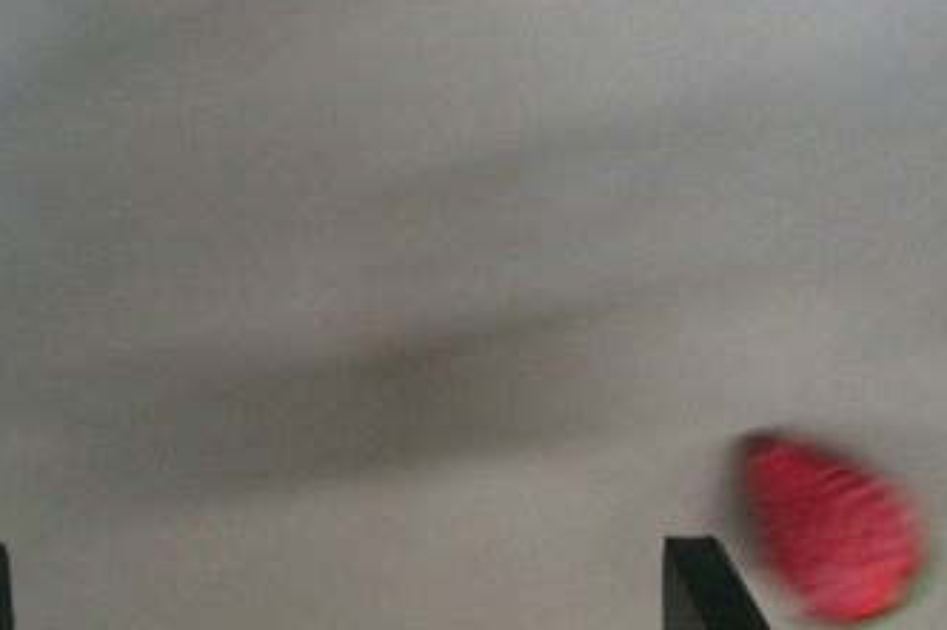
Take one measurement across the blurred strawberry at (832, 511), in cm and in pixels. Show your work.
Physical size ≈ 3.0 cm
Edges: (763, 572), (879, 471)
Apparent size = sqrt((879 - 763)^2 + (572 - 471)^2) = 154 px
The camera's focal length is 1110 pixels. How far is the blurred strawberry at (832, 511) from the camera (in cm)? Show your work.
Distance = focal length * physical size / apparent size = 1110 * 3.0 / 154 = 21.6 cm
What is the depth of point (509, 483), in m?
0.223
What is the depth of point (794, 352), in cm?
21.4
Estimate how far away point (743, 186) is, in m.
0.203
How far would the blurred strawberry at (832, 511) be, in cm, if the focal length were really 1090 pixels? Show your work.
Distance = focal length * physical size / apparent size = 1090 * 3.0 / 154 = 21.2 cm
